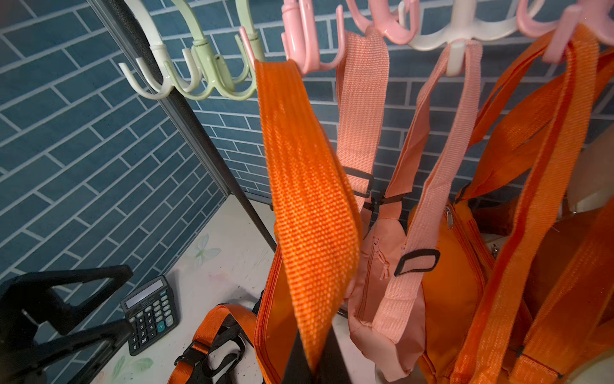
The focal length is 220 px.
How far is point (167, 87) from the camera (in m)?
0.229
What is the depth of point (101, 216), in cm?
53.1
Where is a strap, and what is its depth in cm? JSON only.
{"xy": [363, 67], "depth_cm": 16.8}
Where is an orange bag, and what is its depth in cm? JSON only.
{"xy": [483, 330], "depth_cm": 19.3}
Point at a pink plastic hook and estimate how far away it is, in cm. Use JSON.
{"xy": [384, 21], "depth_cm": 15.6}
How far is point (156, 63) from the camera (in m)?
0.232
